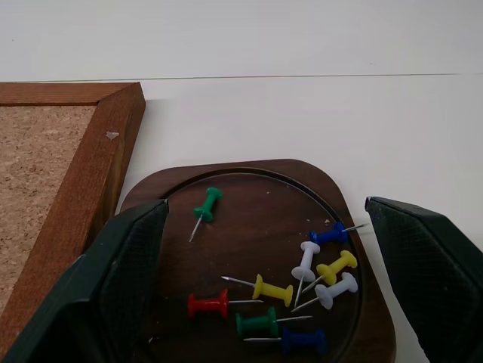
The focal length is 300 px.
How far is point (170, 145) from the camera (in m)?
0.148
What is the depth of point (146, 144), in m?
0.148
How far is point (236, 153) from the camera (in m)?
0.149
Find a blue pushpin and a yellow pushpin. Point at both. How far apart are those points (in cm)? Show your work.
Blue pushpin: at (289, 339), depth ≈ 9.6 cm
Yellow pushpin: at (327, 272), depth ≈ 10.8 cm
Difference across the image ≈ 2.5 cm
Depth difference = 10.8 - 9.6 = 1.2 cm
Total distance = sqrt(difference across the image^2 + depth difference^2) = sqrt(2.5^2 + 1.2^2) = 2.8 cm
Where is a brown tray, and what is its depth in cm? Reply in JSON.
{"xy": [275, 200], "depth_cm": 13.0}
